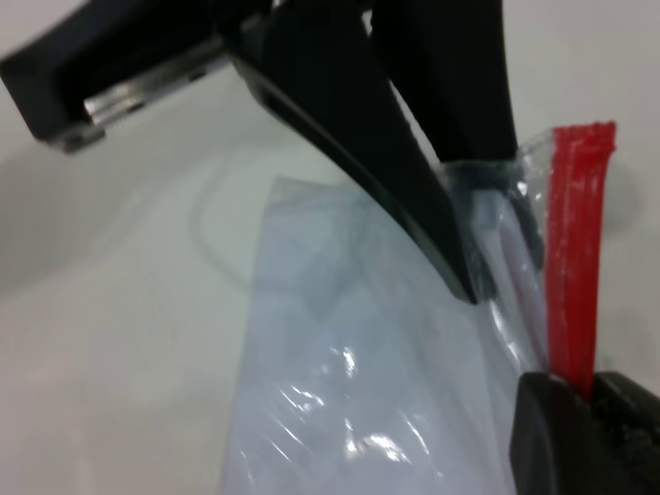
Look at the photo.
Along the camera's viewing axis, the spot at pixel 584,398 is 11.6 cm out.
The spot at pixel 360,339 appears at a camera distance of 29.3 cm.
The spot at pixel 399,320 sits 29.0 cm from the camera.
